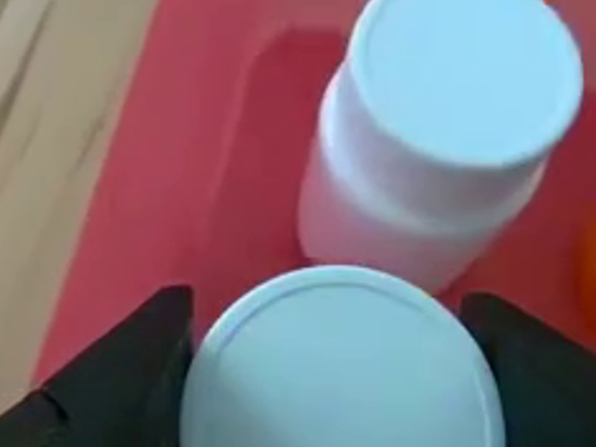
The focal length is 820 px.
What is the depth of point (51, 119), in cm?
19.9
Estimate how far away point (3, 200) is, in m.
0.19
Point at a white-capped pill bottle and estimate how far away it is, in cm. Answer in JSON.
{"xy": [342, 435], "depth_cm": 8.6}
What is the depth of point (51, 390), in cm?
7.5
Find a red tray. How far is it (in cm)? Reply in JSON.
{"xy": [208, 135], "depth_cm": 19.9}
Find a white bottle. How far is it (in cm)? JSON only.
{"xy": [435, 112], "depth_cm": 12.2}
